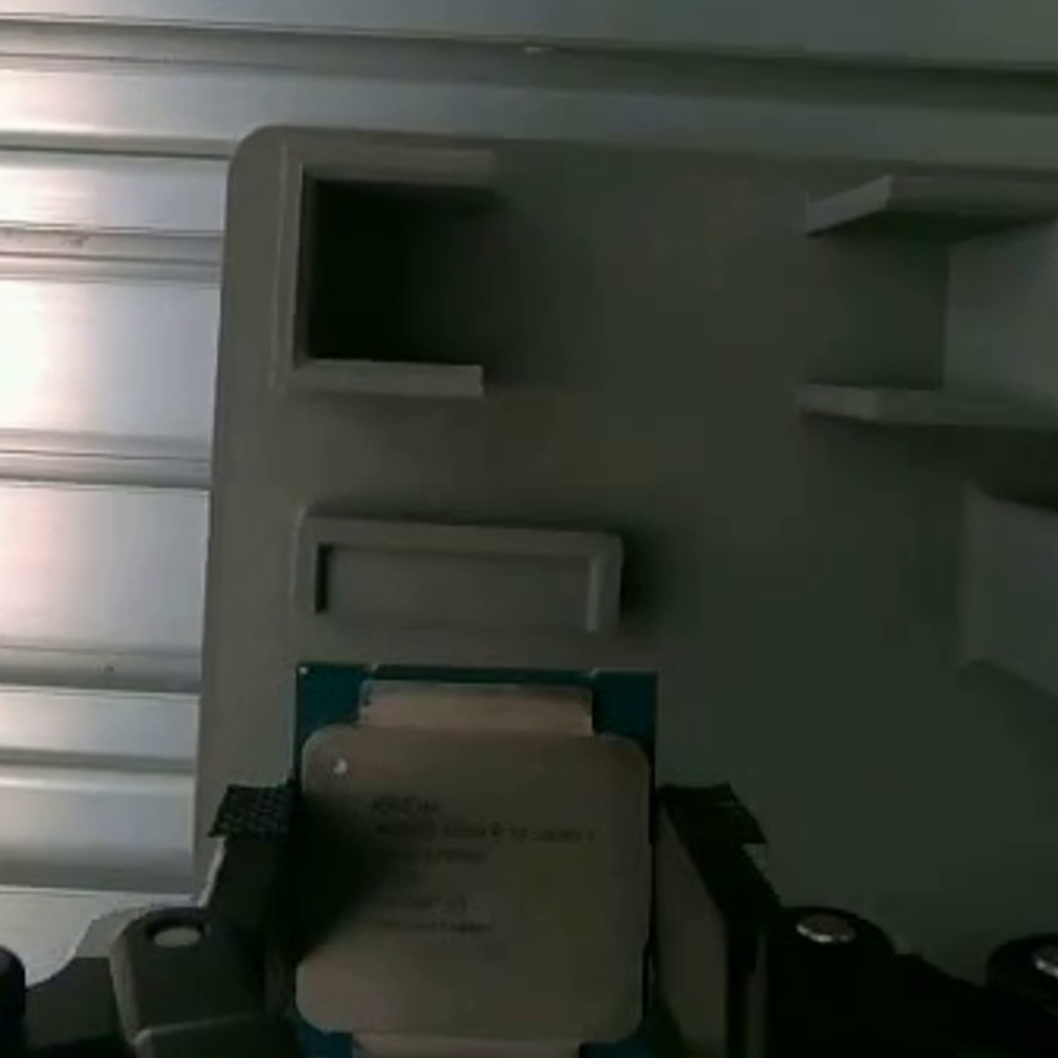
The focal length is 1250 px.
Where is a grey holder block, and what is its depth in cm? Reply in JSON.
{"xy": [1015, 237], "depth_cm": 20.5}
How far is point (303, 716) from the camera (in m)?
0.15
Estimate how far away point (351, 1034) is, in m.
0.15
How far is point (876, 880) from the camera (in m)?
0.23
